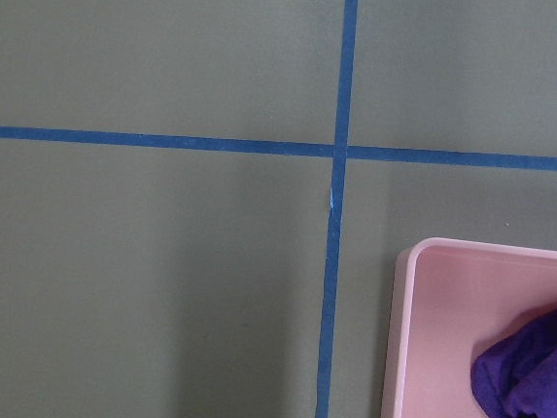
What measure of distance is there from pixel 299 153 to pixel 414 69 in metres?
0.11

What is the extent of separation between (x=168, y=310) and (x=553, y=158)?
316mm

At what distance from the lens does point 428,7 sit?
1.126 feet

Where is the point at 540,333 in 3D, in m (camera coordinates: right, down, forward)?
(0.181, 0.086, 0.308)

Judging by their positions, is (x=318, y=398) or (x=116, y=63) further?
(x=116, y=63)

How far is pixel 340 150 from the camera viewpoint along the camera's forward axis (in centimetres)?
34.8

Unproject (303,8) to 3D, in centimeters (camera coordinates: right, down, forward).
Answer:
(2.0, -16.0, 35.4)

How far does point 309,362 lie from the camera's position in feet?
1.13

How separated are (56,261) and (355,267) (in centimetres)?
24.1

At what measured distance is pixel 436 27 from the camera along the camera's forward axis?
34.2 centimetres

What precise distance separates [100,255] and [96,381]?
10.0 cm

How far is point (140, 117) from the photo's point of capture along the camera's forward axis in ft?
1.21

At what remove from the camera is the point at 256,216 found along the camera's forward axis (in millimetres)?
354

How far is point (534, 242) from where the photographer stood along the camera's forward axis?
0.33m

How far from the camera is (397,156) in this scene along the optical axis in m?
0.34

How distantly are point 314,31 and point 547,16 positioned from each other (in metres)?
0.18

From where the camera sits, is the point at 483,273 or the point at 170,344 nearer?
the point at 483,273

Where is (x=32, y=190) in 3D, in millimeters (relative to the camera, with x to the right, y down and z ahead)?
(-204, -16, 376)

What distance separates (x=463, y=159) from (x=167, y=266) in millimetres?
244

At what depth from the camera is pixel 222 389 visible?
352 mm
